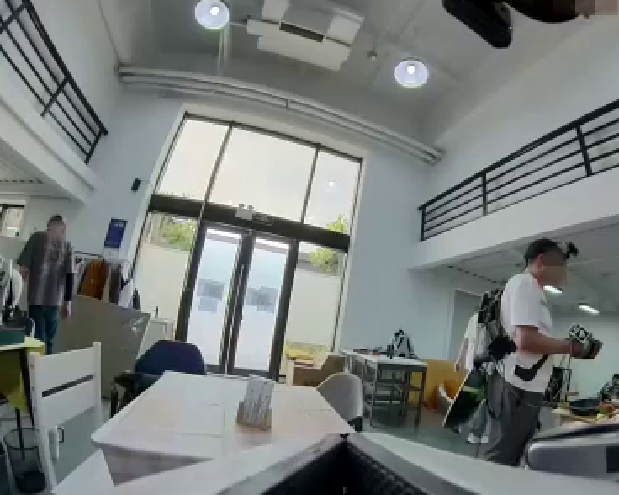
the holder at pixel column 254, row 403 vs the spot at pixel column 239, row 172, which is further away
Answer: the spot at pixel column 239, row 172
Give the depth of the spot at pixel column 492, row 226 relative to the camera. Report lengths in centimeters.
Answer: approximately 296 cm
The spot at pixel column 158, row 123 — depth? Report lengths in centimeters.
Answer: approximately 424 cm
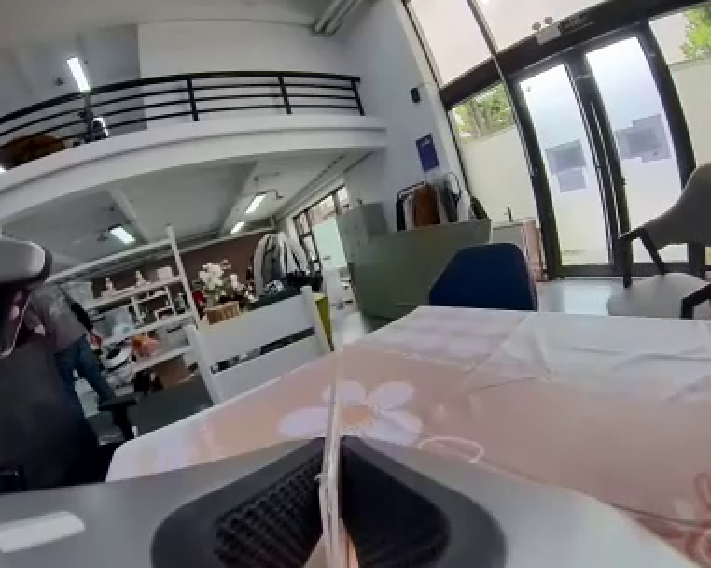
the spot at pixel column 215, row 206 vs the spot at pixel column 331, row 152, which is further away
Answer: the spot at pixel column 215, row 206
Give the depth of the spot at pixel column 344, row 234 relative to the camera. Report lengths in centimeters.
Answer: approximately 506 cm
The spot at pixel column 103, row 122 — depth? Report lengths in centimeters.
Answer: approximately 248 cm
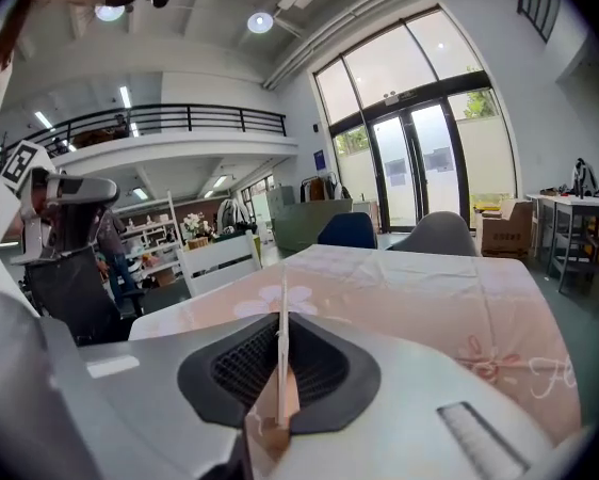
the spot at pixel column 285, row 222 vs the spot at pixel column 163, row 190, which is further away
Answer: the spot at pixel column 163, row 190
Give the depth of the spot at pixel column 300, row 101 relative to the camera. Report lengths in centimeters.
Answer: approximately 351 cm
The spot at pixel column 145, row 174 — depth? Report lengths in centimeters.
Answer: approximately 266 cm
